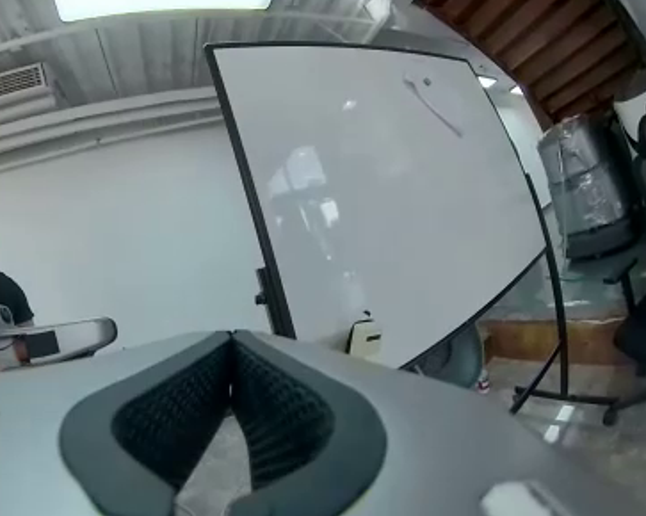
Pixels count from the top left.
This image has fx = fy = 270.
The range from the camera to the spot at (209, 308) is 6.7 ft.
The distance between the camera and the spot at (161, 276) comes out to 6.1 ft.
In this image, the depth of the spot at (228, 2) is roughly 3.2 ft.
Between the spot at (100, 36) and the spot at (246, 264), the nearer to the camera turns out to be the spot at (100, 36).
